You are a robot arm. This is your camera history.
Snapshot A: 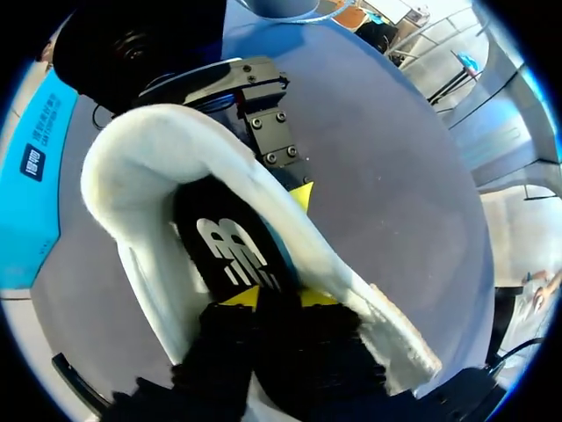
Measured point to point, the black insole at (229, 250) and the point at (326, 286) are 55 mm apart.
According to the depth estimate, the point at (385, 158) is 172 mm from the camera.
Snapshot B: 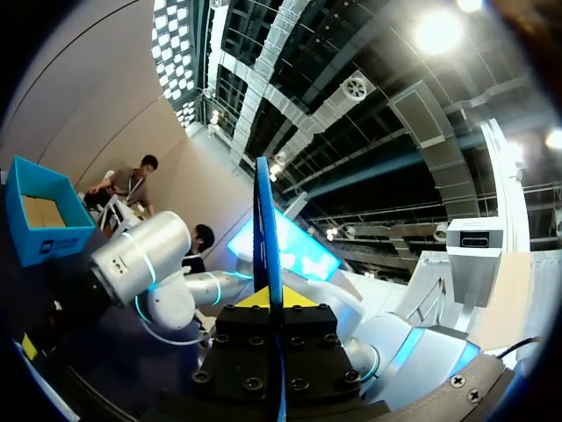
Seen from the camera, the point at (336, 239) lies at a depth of 8022 mm.
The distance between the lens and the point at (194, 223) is 2024 mm.
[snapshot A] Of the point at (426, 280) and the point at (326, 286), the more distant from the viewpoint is the point at (426, 280).
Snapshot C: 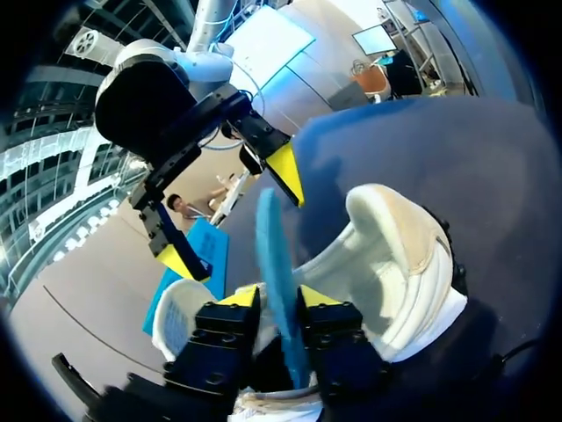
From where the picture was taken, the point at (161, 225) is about 121 mm away.
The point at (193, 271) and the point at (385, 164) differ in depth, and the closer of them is the point at (193, 271).
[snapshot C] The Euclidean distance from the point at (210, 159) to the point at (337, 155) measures 2034 mm.
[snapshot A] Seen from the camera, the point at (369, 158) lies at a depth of 169 mm.
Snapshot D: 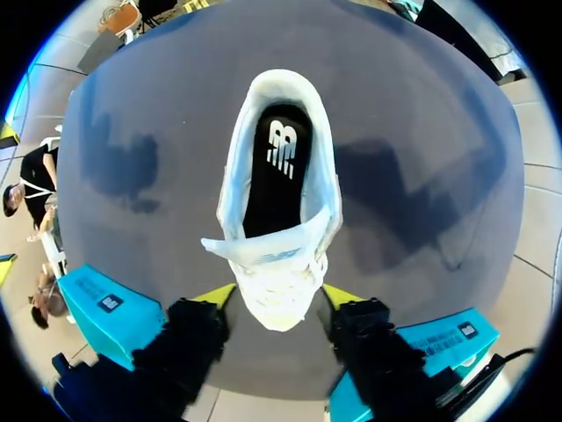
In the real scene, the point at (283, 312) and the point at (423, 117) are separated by 331 mm, point to point.
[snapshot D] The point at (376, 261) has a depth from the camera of 236 mm.
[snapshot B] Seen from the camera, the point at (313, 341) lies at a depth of 67 mm.
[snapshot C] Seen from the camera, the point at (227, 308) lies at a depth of 85 mm.
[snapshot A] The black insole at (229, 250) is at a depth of 99 mm.
